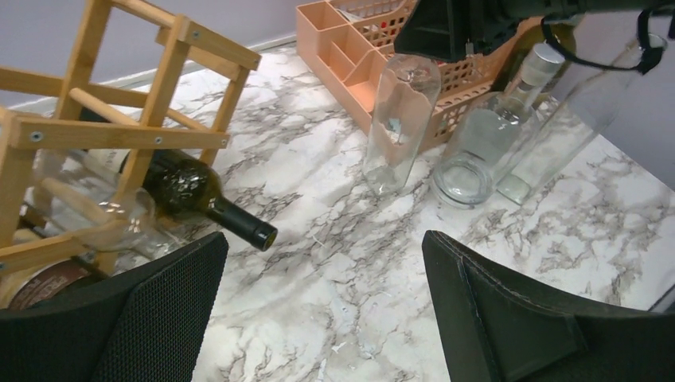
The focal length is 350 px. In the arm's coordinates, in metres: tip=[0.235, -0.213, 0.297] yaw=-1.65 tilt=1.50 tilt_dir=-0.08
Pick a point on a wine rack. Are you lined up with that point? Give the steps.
Wine rack: pixel (33, 133)
Where the gripper would land if lowered vertically: (304, 362)
Offset right in the picture: about -0.193 m
Offset up in the picture: about 0.096 m
Picture right, in the arm's axes = (cos(yaw), sin(yaw)) = (cos(-1.65), sin(-1.65)) = (-0.079, -0.997)
Picture up, in the arm's axes = (-sin(yaw), cos(yaw)) = (0.997, -0.079)
Move = offset right * picture right + offset up * picture up = -0.193 * (-0.079, -0.997) + 0.096 * (0.997, -0.079) = (0.111, 0.185) m
Target = tip + move = (0.235, -0.213) + (0.111, 0.185) = (0.346, -0.028) m
Distance to move = sqrt(0.111^2 + 0.185^2) = 0.216 m
Lined up (within 0.02 m)? 0.216 >= 0.02, so no
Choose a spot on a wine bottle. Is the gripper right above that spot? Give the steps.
Wine bottle: pixel (181, 182)
Where the gripper would land if lowered vertically: (304, 362)
Offset right in the picture: about -0.143 m
Offset up in the picture: about 0.153 m
Picture right, in the arm's axes = (cos(yaw), sin(yaw)) = (cos(-1.65), sin(-1.65)) = (-0.079, -0.997)
Picture up, in the arm's axes = (-sin(yaw), cos(yaw)) = (0.997, -0.079)
Move = offset right * picture right + offset up * picture up = -0.143 * (-0.079, -0.997) + 0.153 * (0.997, -0.079) = (0.164, 0.130) m
Target = tip + move = (0.235, -0.213) + (0.164, 0.130) = (0.399, -0.083) m
Distance to move = sqrt(0.164^2 + 0.130^2) = 0.209 m
Lined up (within 0.02 m)? 0.209 >= 0.02, so no
